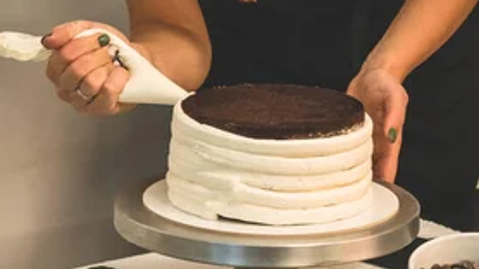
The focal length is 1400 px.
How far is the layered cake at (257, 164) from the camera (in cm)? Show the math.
Edge pixels: (168, 152), (373, 152)
True span ≈ 21.6 cm
Span in the image = 373 - 168 = 205 px
Distance = focal length · true span / span in the image = 1400 · 21.6 / 205 = 147.5 cm
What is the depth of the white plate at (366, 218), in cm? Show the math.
Edge pixels: (144, 206), (397, 211)
True span ≈ 26.6 cm
Span in the image = √((397 - 144)² + (211 - 206)²) = 253 px
Distance = focal length · true span / span in the image = 1400 · 26.6 / 253 = 147.2 cm
